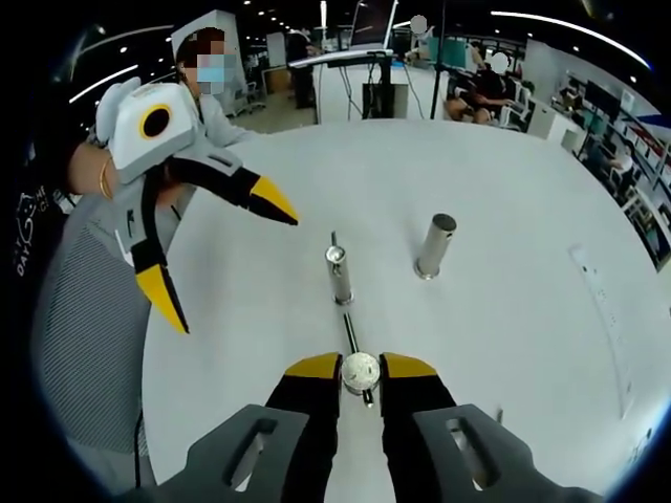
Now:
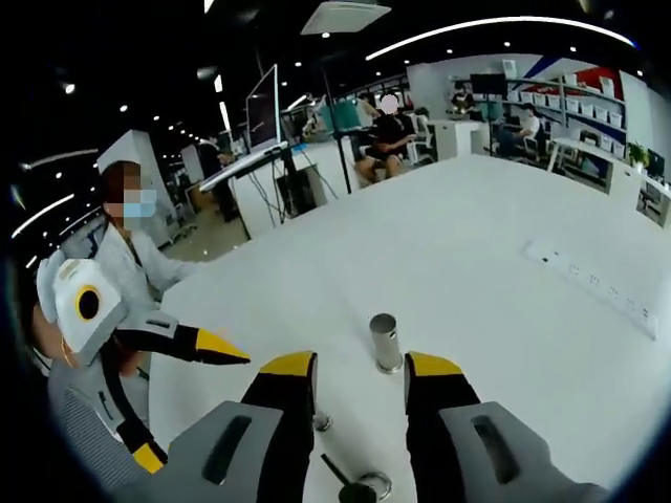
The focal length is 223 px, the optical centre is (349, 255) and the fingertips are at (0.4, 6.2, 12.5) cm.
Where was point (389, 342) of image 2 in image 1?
[441, 243]
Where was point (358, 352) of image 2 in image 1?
[399, 247]
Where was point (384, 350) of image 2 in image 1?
[430, 250]
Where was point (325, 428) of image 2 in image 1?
[345, 303]
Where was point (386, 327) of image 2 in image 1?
[447, 225]
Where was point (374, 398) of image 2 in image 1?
[400, 295]
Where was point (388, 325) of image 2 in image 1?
[449, 225]
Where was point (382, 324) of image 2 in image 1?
[444, 222]
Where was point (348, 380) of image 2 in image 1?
[383, 269]
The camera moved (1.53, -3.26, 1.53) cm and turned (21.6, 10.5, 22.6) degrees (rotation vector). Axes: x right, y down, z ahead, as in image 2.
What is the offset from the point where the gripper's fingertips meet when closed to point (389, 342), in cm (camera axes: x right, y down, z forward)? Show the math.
In image 1: (441, 243)
Lens distortion: too large to triangulate
Depth ≈ 15.2 cm
Right of the camera ≈ 2.9 cm
Down from the camera ≈ 6.3 cm
Offset = (right, down, depth) - fingertips = (2.9, 6.3, 15.2) - (0.4, 6.2, 12.5) = (2.5, 0.1, 2.7) cm
Between the fingers? no
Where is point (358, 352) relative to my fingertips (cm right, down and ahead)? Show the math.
In image 1: (399, 247)
Lens distortion: too large to triangulate
Depth ≈ 20.5 cm
Right of the camera ≈ 0.9 cm
Down from the camera ≈ 9.6 cm
Offset = (right, down, depth) - fingertips = (0.9, 9.6, 20.5) - (0.4, 6.2, 12.5) = (0.5, 3.4, 8.0) cm
Between the fingers? no
